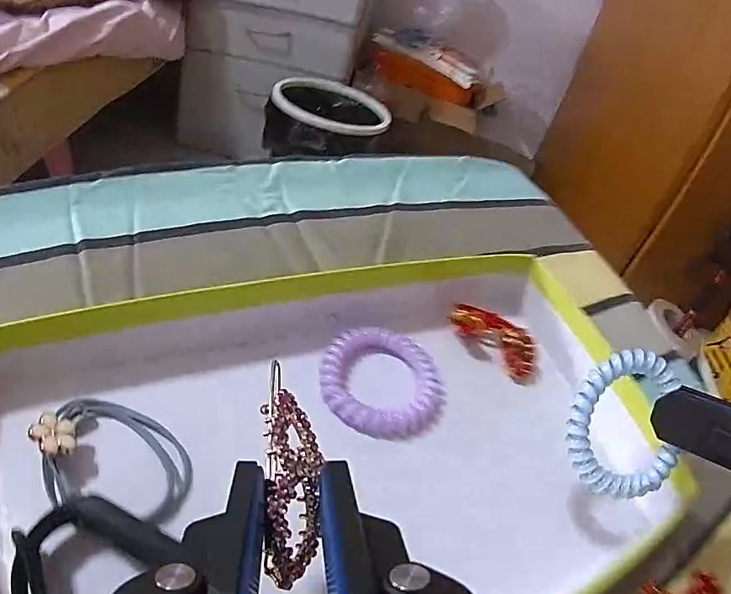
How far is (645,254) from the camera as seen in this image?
2.815 ft

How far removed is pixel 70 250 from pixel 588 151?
1243 mm

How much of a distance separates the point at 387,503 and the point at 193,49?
1.157 meters

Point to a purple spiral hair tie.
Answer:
[381,382]

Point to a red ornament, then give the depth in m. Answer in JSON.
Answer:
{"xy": [495, 336], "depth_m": 0.255}

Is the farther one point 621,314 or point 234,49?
point 234,49

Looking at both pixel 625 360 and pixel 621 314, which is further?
pixel 621 314

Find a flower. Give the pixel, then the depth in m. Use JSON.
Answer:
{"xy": [117, 454], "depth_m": 0.160}

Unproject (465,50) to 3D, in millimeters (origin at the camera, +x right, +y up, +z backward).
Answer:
(314, 735, -1404)

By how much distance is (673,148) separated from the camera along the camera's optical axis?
788 mm

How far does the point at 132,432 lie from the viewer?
16.7cm

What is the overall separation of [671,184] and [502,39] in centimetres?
82.3

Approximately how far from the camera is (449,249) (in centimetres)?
30.5

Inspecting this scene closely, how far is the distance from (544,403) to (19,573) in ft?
0.755

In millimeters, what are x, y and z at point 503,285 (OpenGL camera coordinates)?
(74, 7, -268)

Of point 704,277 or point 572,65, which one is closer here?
point 704,277

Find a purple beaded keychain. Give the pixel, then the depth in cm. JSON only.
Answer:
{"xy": [289, 496], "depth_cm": 11.7}

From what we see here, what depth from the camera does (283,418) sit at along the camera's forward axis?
132mm

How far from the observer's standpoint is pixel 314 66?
107.5cm

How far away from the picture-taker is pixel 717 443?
0.475ft

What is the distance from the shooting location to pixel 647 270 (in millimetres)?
879
